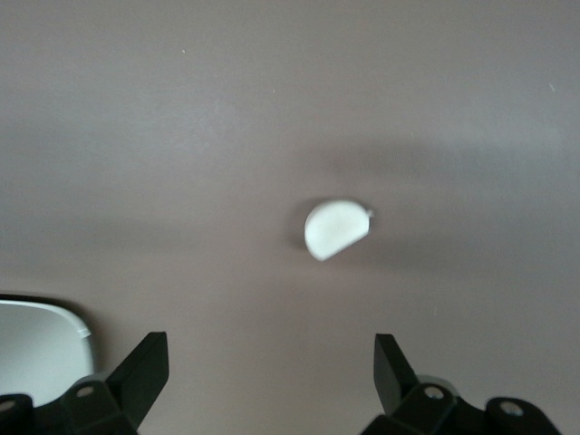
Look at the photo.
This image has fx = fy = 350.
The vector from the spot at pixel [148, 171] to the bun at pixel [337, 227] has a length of 0.194m.
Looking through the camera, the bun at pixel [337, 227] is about 0.332m away.
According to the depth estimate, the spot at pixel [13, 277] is 0.374m from the camera.
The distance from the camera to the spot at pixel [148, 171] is 0.347m.
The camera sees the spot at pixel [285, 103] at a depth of 0.332m.
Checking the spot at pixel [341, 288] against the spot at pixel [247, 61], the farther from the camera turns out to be the spot at pixel [341, 288].
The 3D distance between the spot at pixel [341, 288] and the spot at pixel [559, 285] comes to 0.232m.
